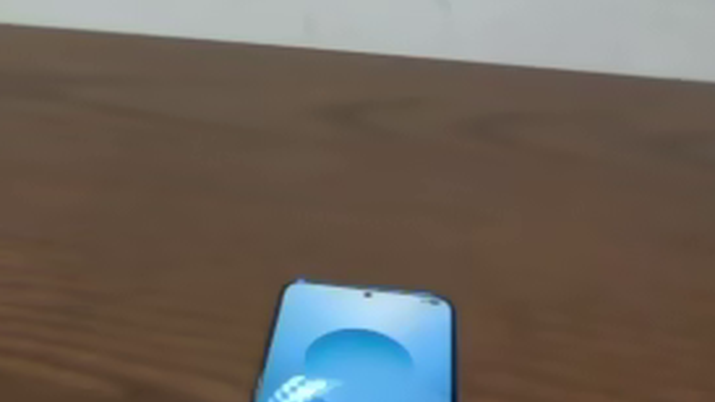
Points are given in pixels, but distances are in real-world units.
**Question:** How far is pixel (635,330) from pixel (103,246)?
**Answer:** 9.5 inches

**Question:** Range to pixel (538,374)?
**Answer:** 13.7 inches

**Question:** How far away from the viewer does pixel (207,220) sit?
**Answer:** 16.4 inches

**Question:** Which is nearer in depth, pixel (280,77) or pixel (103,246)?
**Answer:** Pixel (103,246)

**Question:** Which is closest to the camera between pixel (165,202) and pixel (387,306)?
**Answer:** Pixel (387,306)

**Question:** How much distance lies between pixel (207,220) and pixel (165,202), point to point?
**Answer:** 1.1 inches

